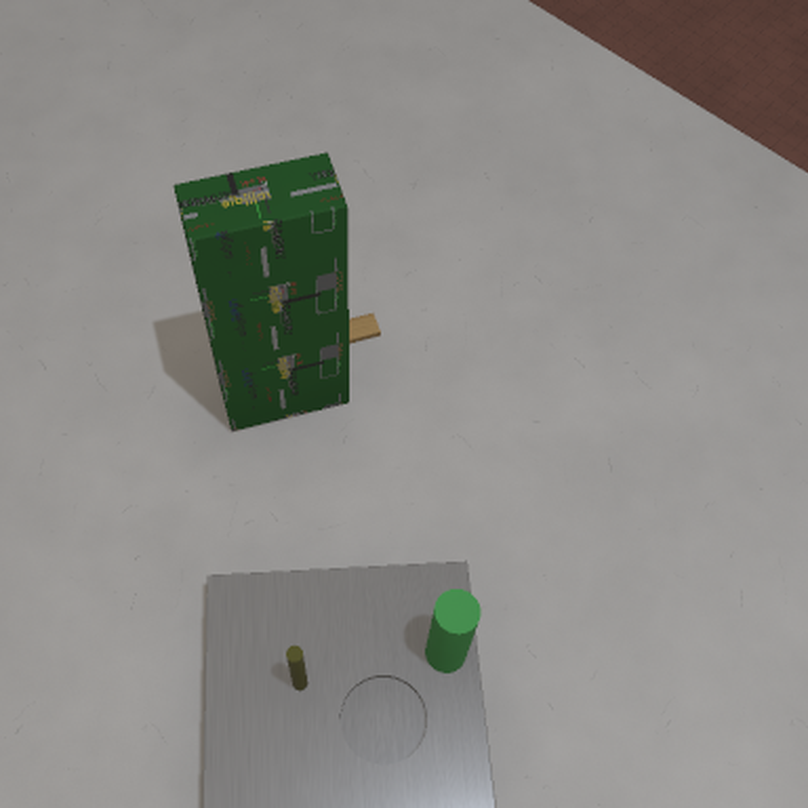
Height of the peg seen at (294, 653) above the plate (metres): 0.046 meters
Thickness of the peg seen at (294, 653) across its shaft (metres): 0.007 meters
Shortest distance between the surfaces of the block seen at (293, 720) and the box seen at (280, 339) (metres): 0.084 meters
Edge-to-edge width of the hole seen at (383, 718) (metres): 0.037 meters
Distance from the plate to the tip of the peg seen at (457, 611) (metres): 0.058 meters
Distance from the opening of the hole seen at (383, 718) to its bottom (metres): 0.004 meters
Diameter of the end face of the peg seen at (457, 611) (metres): 0.018 meters
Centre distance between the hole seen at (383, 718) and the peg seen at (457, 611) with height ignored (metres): 0.039 meters
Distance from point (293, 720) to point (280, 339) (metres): 0.166 meters
